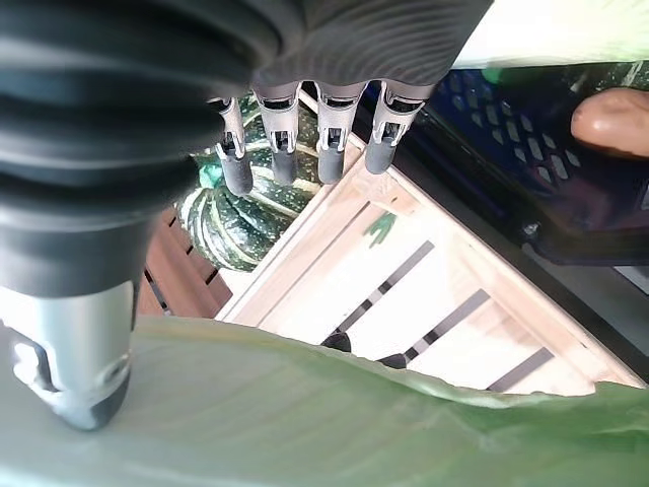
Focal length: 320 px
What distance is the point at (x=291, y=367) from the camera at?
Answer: 10.9 cm
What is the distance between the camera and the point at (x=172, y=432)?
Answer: 8.3 cm
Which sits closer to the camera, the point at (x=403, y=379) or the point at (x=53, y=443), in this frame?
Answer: the point at (x=53, y=443)
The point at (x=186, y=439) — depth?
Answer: 8.4 cm
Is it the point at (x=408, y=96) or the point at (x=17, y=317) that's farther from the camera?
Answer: the point at (x=408, y=96)
